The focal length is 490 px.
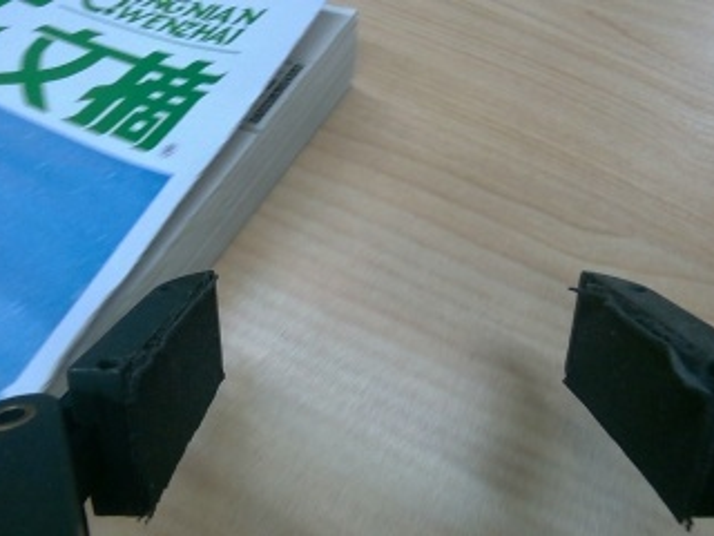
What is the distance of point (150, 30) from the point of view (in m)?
0.14

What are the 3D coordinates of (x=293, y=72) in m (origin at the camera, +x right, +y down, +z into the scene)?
(-0.017, -0.051, 0.127)

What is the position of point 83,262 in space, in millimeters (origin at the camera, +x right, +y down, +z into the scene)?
(-57, -1, 99)

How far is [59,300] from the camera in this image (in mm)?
96

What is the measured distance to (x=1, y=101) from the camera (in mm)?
125

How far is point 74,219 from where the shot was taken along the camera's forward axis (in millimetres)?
105

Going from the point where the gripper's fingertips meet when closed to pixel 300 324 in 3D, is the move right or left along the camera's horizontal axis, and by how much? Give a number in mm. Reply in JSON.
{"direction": "left", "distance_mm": 22}

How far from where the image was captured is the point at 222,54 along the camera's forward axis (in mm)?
125

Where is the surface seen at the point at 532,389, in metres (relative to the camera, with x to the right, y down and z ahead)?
(0.042, 0.029, 0.115)

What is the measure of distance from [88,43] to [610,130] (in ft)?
0.52

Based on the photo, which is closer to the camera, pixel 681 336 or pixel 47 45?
pixel 681 336

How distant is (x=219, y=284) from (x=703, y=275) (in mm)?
130

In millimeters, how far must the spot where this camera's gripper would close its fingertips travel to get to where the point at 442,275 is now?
23

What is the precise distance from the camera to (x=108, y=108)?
0.398 feet

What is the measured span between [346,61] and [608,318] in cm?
10.6

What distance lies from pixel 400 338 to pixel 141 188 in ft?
0.23

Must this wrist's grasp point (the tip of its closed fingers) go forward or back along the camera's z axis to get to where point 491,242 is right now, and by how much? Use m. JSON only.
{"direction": "forward", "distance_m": 0.021}

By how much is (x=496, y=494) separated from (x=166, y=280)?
0.09 meters

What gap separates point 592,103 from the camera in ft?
0.53

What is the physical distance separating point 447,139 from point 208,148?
76 millimetres

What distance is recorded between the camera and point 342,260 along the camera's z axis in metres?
0.13

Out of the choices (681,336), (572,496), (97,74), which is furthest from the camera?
(97,74)

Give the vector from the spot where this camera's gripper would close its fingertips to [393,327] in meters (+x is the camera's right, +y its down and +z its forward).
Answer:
(0.001, 0.006, 0.009)

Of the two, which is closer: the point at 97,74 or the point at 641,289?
the point at 641,289

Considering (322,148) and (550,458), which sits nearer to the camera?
(550,458)

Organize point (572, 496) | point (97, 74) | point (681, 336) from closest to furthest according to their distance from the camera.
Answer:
1. point (681, 336)
2. point (572, 496)
3. point (97, 74)

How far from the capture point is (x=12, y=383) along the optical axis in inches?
3.50
